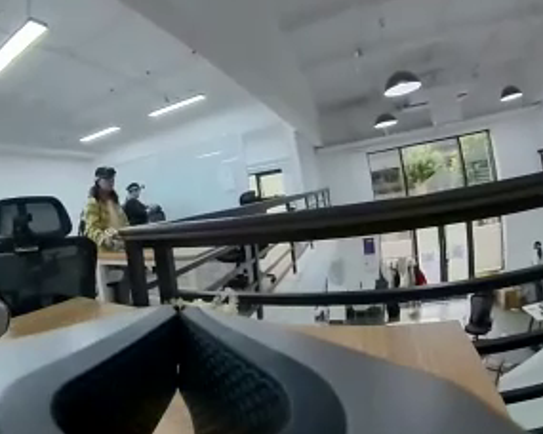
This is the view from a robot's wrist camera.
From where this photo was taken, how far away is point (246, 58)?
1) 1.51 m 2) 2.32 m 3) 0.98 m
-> 2
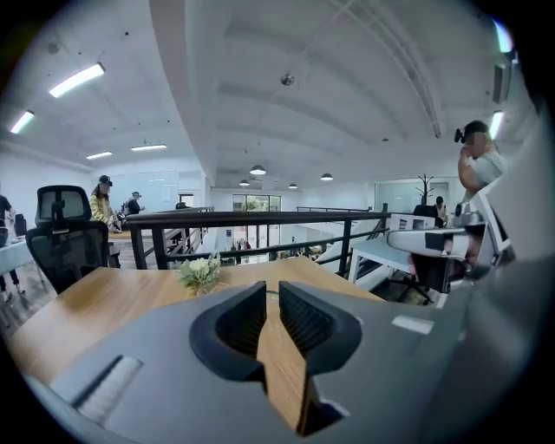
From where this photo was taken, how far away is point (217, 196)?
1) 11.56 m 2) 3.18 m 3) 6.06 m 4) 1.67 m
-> 3
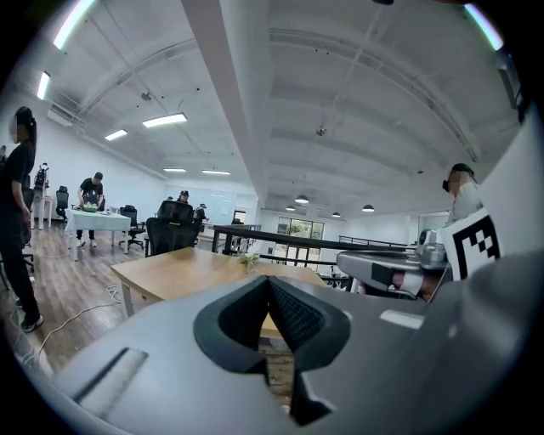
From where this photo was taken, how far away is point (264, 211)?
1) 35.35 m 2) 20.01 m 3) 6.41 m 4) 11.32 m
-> 3
